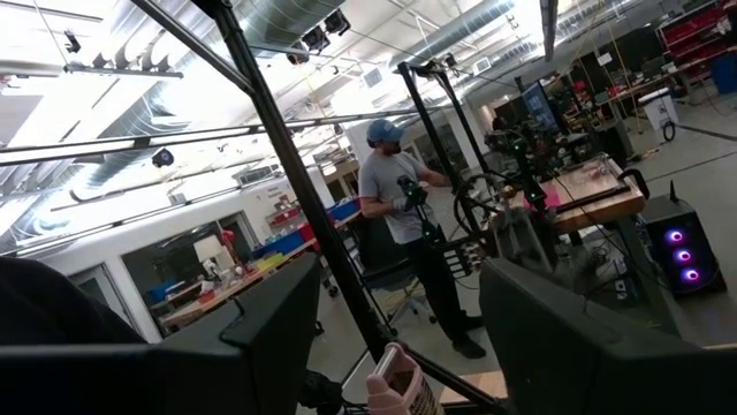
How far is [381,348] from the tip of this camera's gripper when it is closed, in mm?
735

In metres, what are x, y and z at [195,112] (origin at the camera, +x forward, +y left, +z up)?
(3.445, 1.584, 0.852)

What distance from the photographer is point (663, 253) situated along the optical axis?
7.011 feet

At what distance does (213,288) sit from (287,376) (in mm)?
3889

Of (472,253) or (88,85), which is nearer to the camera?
(472,253)

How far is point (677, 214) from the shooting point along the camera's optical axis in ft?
6.834

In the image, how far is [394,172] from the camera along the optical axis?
2.491 m

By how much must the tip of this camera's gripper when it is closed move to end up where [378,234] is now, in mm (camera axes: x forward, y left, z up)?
(3451, -100, -264)

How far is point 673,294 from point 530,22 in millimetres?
4207

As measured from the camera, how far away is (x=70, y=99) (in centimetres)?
250.6

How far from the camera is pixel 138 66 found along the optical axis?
2505 millimetres

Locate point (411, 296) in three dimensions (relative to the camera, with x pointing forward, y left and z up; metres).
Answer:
(3.712, -0.446, -0.911)

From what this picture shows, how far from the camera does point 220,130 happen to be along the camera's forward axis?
3574 millimetres

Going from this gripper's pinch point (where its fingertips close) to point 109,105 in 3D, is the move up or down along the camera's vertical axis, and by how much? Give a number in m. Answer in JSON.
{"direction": "up", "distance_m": 0.748}

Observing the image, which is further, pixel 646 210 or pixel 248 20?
pixel 248 20

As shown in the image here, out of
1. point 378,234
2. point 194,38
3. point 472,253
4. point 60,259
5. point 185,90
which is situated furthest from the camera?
point 60,259

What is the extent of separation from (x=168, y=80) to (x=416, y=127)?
11.092ft

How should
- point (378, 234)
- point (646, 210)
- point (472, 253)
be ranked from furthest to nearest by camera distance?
point (378, 234) → point (646, 210) → point (472, 253)

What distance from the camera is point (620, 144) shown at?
16.879 ft

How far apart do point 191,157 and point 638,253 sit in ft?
15.374

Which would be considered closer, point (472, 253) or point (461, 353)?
point (472, 253)

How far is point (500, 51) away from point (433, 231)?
406.1 centimetres

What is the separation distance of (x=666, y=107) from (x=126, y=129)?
6.990 metres

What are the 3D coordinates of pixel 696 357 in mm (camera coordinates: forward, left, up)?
(45, -40, -18)

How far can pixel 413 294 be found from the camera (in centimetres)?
376.7

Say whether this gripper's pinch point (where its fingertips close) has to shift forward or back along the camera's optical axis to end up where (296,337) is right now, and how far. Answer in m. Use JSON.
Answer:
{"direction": "back", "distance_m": 0.028}

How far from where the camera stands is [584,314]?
68 mm
